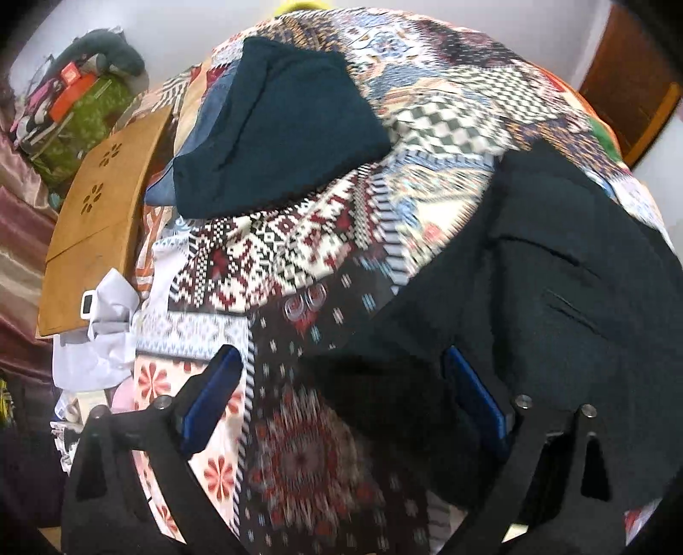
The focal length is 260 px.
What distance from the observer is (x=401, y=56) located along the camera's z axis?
1.314 ft

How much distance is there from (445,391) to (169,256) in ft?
0.872

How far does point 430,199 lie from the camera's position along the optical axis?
17.4 centimetres

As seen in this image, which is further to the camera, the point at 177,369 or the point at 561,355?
the point at 177,369

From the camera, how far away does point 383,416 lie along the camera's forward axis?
0.362 feet

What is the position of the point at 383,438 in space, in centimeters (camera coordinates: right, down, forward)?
(1.9, 7.7, 10.6)

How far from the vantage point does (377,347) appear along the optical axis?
12.6 cm

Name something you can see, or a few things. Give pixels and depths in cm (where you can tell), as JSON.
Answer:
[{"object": "wooden board", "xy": [99, 222]}, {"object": "folded dark teal garment", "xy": [277, 128], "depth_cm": 27.9}]

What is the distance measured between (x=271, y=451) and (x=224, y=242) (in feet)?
0.639

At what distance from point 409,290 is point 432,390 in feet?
0.172

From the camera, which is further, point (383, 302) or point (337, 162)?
point (337, 162)

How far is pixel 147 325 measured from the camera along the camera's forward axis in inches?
7.86

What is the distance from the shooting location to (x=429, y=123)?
22.5cm

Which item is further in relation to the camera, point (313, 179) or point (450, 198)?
point (313, 179)

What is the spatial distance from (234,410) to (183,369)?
61mm

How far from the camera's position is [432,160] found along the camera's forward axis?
0.654 feet

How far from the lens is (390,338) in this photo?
125 millimetres

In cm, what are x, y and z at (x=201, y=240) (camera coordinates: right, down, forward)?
(-14.4, -3.6, 23.8)
